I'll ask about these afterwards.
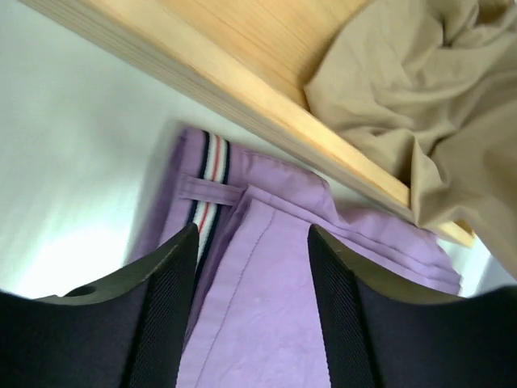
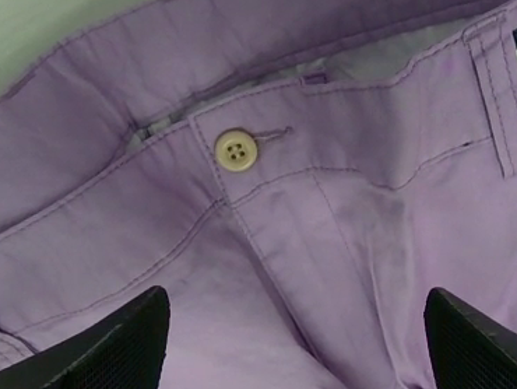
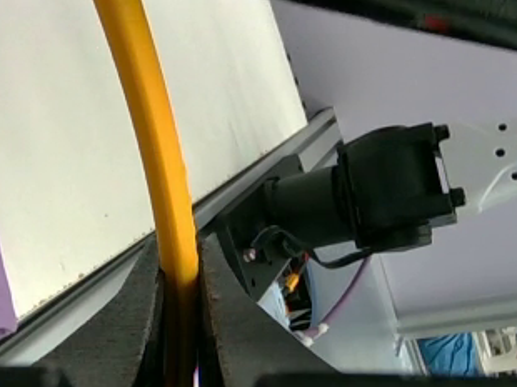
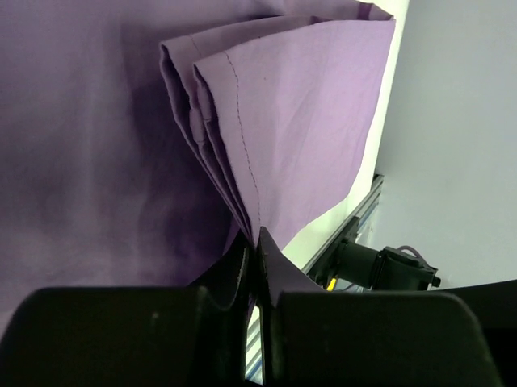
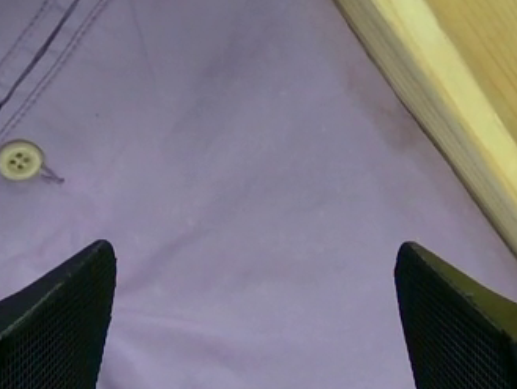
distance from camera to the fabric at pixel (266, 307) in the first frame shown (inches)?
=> Close to 8.8 inches.
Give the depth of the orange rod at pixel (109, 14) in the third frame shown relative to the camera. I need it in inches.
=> 3.7 inches or so.
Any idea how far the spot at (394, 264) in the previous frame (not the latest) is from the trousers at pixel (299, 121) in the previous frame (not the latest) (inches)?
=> Around 13.0 inches.
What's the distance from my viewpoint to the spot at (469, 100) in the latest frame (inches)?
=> Depth: 9.4 inches.
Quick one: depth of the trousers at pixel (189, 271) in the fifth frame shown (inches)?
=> Around 10.2 inches.
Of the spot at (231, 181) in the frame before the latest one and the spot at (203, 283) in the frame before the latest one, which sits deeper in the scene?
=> My answer is the spot at (231, 181) in the frame before the latest one.
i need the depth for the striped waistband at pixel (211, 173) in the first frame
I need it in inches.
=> It's roughly 7.1 inches from the lens.
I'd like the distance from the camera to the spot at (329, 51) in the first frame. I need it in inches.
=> Approximately 8.9 inches.
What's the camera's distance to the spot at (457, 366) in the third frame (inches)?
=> It's about 41.3 inches away.
